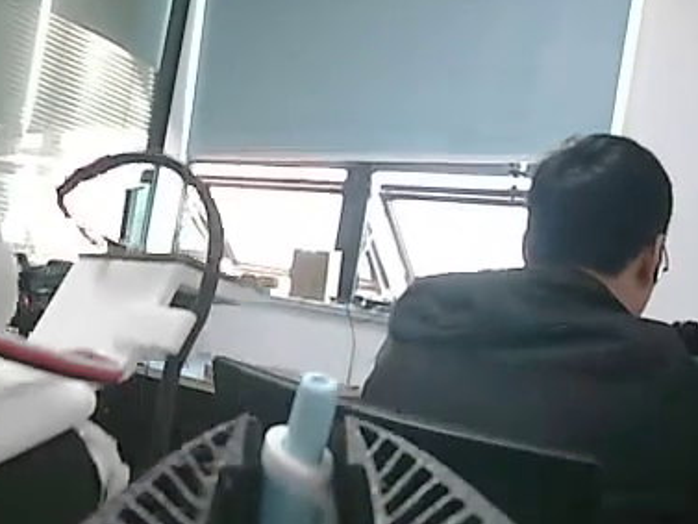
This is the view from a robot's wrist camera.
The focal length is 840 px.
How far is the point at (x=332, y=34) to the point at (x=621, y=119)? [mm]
About 1233 mm.
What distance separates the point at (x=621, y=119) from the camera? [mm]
About 2485 mm.
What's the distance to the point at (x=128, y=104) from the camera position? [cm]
About 370.3 cm.
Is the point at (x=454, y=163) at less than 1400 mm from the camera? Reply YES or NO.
NO.
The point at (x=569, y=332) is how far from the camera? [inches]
About 35.5 in.
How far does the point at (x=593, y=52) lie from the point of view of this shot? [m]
About 2.610 m.
